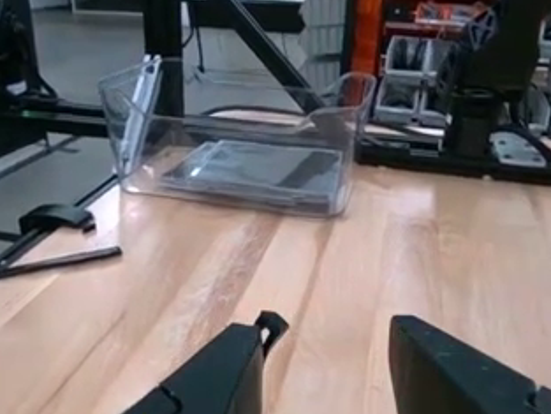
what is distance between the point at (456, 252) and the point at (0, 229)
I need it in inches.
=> 89.1 in
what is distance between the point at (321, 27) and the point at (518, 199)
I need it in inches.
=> 85.0 in
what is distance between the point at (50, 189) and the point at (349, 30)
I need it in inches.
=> 62.4 in
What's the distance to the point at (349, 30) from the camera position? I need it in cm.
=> 247.9 cm
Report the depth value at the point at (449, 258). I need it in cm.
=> 47.2 cm
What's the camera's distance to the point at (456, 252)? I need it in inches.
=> 19.0 in
